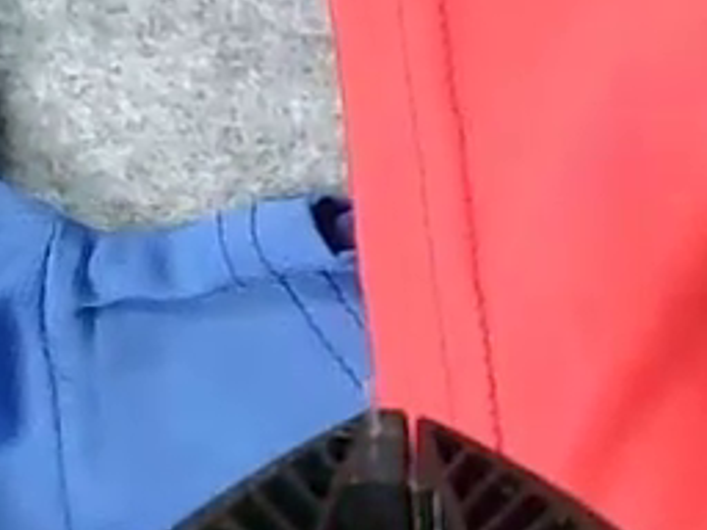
sensor-to-point at (661, 390) distance (inches) = 6.8
depth of the point at (73, 415) (inches) = 8.0
line length the point at (531, 313) to the point at (244, 371) (inches) = 1.9
